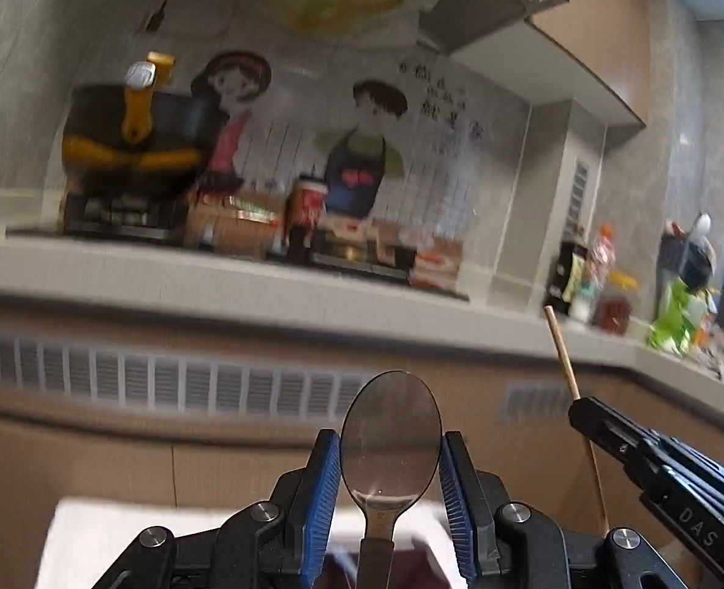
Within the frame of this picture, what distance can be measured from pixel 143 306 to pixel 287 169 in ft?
2.19

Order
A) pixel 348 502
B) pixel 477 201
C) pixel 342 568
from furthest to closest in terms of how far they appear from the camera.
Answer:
pixel 477 201
pixel 348 502
pixel 342 568

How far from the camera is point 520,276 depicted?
1093 mm

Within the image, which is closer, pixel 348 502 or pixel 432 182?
pixel 348 502

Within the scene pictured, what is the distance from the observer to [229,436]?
0.42 meters

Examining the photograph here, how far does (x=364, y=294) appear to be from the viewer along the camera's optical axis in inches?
16.38

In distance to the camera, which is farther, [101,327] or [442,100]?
[442,100]

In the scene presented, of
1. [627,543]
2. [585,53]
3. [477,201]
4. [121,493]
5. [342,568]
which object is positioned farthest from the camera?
[477,201]

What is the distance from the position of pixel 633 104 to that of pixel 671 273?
1.741ft

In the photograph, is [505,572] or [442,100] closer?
[505,572]

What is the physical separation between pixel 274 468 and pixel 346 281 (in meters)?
0.26

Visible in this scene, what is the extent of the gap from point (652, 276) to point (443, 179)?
0.69 m

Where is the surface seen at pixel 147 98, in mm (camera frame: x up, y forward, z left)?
(228, 335, 243)

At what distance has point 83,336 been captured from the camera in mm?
334

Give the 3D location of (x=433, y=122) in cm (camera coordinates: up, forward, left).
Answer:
(51.2, 102.0, -20.0)

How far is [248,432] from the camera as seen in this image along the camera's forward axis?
1.400 ft

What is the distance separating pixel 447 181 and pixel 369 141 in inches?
10.57

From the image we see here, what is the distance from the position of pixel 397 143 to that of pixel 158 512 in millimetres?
1005

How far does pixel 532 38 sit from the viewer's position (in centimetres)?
72.2

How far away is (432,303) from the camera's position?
448mm

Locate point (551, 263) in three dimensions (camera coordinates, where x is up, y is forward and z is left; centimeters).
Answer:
(10.6, 103.2, -56.5)

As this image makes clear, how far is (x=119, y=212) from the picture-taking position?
0.52 meters

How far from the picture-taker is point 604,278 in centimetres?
91.1
